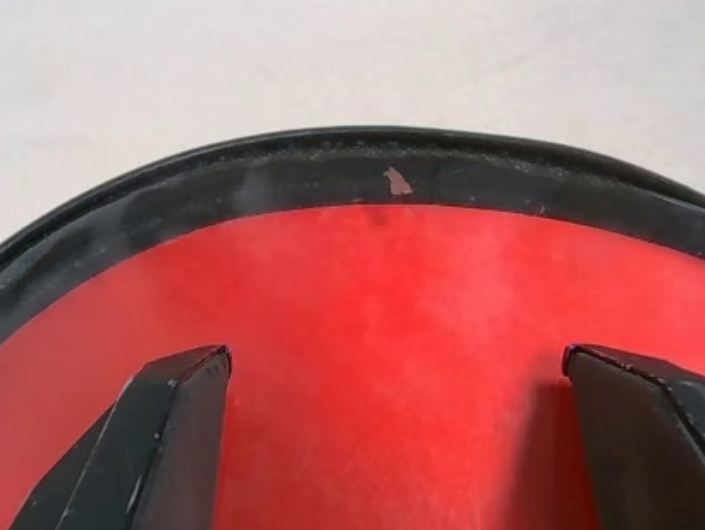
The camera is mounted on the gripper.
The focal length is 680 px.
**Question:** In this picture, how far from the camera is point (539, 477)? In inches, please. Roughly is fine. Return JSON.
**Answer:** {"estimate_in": 4}

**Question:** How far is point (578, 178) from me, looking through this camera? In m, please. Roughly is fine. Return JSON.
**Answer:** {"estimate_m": 0.13}

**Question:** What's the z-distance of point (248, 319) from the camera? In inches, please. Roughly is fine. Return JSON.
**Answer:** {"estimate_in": 5}

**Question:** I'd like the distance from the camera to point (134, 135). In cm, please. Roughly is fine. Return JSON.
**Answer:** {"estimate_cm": 18}

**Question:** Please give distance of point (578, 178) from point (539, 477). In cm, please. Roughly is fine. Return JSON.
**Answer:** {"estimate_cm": 6}

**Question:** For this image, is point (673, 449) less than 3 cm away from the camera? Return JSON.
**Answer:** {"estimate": false}

